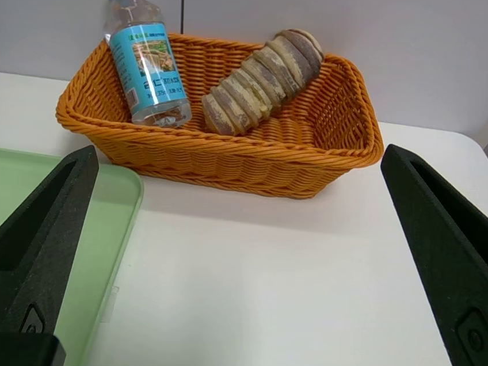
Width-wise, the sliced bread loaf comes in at 64 millimetres.
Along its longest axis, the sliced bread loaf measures 149 millimetres.
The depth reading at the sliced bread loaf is 402 millimetres.
